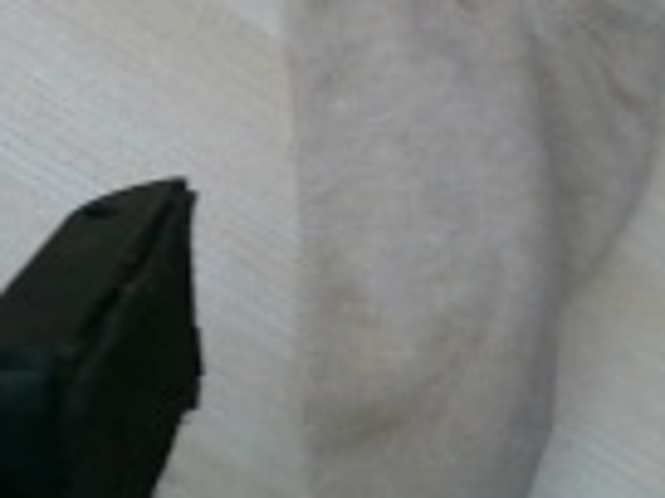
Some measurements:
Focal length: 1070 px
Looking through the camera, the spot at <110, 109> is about 21.4 cm away.
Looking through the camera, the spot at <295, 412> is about 22.4 cm away.
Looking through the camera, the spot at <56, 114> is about 21.5 cm away.
